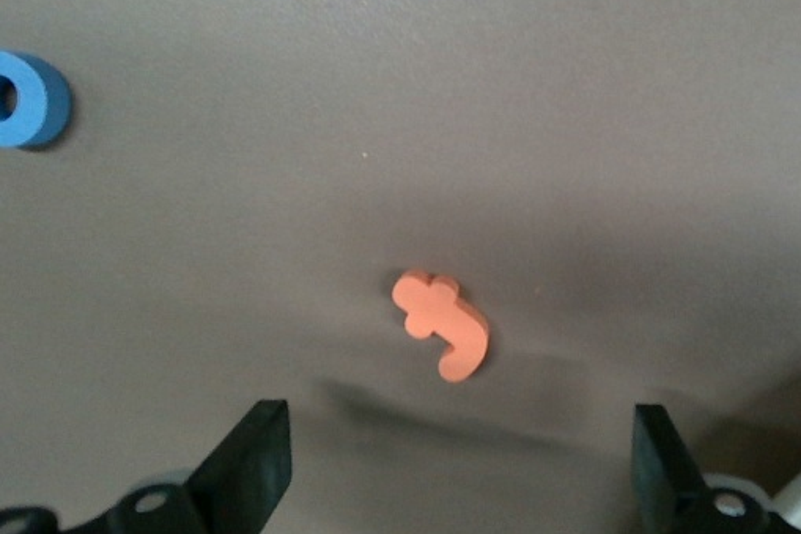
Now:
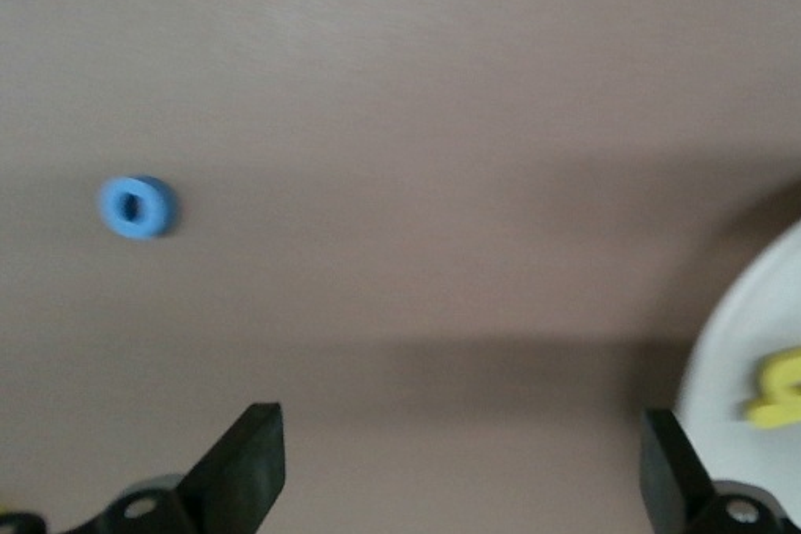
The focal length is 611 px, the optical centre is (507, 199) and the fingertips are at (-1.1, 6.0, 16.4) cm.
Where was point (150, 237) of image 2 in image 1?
[24, 148]
